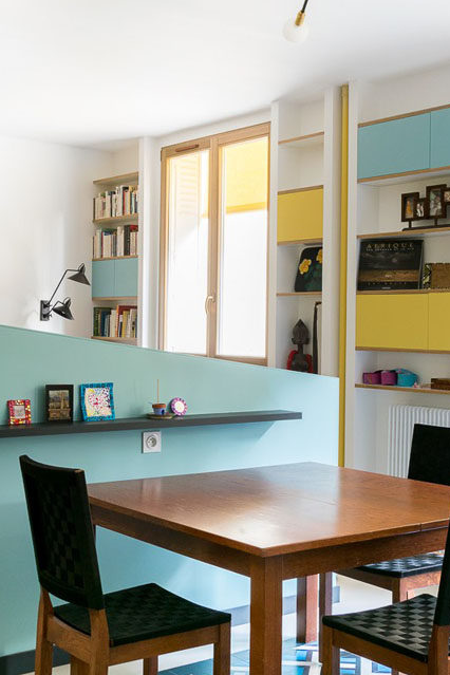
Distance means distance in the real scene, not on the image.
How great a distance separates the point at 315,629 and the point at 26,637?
4.12 ft

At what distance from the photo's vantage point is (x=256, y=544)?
2546 mm

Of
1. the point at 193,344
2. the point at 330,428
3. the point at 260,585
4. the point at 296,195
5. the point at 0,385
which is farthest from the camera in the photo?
the point at 193,344

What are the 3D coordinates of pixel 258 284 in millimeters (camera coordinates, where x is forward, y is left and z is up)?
(6828, -241, 377)

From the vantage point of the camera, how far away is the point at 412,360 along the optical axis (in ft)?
18.9

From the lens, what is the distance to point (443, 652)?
2.54m

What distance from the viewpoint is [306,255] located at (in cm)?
633

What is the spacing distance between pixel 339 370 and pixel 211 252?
1.72 metres

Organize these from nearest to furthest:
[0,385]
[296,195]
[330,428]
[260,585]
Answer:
[260,585]
[0,385]
[330,428]
[296,195]

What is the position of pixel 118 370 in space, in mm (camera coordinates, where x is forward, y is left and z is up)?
(3982, 444, -139)

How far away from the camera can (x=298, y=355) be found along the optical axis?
632cm

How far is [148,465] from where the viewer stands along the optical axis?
4.07 meters

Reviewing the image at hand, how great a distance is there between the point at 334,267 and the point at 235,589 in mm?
2397

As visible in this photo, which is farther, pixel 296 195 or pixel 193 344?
pixel 193 344

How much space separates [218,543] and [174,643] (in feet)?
1.26

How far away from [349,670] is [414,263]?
2576 millimetres

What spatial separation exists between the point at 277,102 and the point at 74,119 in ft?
5.25

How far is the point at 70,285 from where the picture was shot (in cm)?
816

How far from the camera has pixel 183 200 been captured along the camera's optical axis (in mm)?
7542

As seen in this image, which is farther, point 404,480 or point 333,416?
point 333,416

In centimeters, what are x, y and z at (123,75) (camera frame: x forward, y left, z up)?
(587, 62, 159)

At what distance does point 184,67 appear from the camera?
5.68m

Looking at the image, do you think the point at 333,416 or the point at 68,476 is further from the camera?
the point at 333,416
